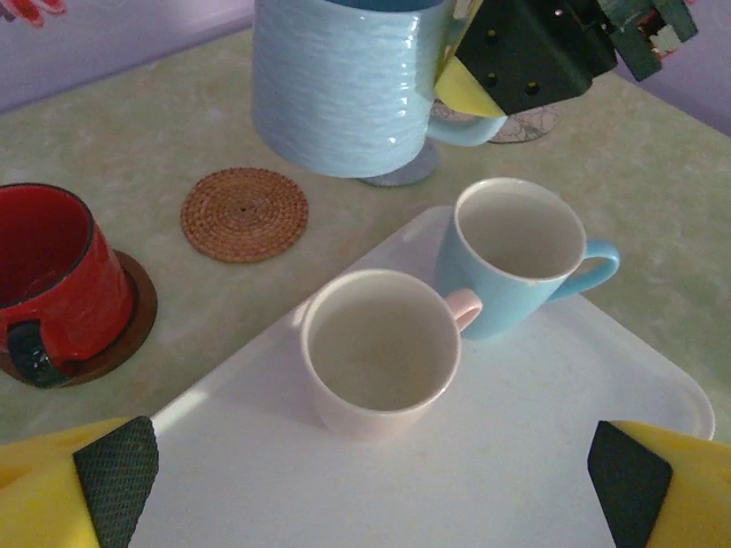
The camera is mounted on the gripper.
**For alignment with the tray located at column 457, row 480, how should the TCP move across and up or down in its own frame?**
0.056 m to the right and 0.183 m down

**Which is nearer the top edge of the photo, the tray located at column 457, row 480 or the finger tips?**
the finger tips

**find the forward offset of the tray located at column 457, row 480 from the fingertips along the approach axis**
0.118 m

